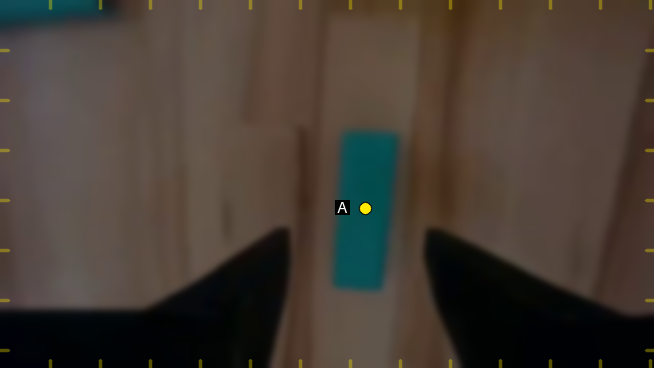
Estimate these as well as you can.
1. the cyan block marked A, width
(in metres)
0.025 metres
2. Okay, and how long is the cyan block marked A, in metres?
0.077 metres
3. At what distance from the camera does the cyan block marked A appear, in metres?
0.157 metres
